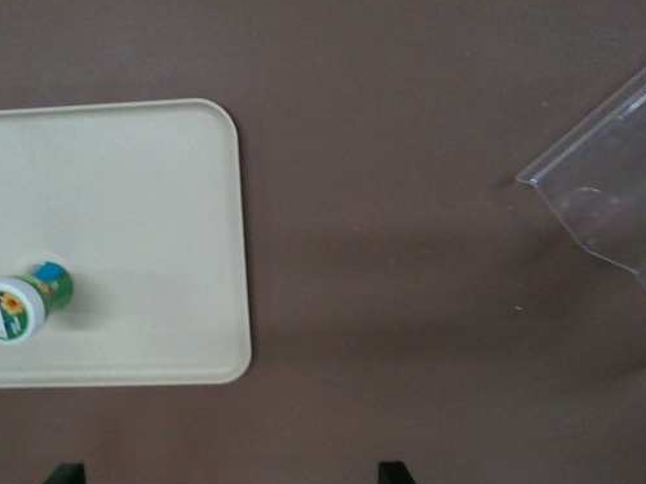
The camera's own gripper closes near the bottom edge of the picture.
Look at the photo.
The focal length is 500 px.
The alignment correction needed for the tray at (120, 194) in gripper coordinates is 0.124 m left and 0.106 m up.
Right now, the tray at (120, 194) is 0.355 m from the gripper tips.
